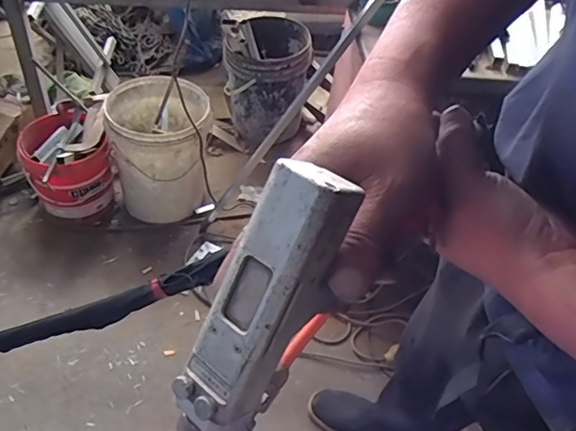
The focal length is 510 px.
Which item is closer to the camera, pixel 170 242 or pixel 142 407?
pixel 142 407

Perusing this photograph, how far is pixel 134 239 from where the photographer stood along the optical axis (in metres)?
1.525

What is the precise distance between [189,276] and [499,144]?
418mm

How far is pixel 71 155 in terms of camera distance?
4.425 feet

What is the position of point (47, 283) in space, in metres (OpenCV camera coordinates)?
(-0.672, 0.190, 1.381)

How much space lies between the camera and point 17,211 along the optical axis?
154.3cm

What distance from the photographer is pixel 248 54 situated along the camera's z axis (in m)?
1.626

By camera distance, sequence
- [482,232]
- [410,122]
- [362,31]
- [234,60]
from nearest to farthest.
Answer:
[410,122] → [482,232] → [362,31] → [234,60]

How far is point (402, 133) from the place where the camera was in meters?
0.261

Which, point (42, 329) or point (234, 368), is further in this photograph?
point (42, 329)

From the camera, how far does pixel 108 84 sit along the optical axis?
6.159 ft

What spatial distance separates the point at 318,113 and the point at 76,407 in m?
1.396

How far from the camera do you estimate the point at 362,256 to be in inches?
9.73

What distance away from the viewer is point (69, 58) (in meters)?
1.899

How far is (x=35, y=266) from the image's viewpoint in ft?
4.688

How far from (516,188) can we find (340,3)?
3.339ft

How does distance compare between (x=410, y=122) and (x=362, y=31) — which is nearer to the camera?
(x=410, y=122)

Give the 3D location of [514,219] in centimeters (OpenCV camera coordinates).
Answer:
(13.0, 0.3, 30.1)

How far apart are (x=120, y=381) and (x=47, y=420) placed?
0.584 ft

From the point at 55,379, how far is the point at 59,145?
0.653 metres

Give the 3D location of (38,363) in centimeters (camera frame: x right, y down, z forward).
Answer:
(-61.0, 36.2, 120.9)

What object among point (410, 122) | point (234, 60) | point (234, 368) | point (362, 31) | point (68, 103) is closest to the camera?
point (234, 368)

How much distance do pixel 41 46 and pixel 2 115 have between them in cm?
68.4
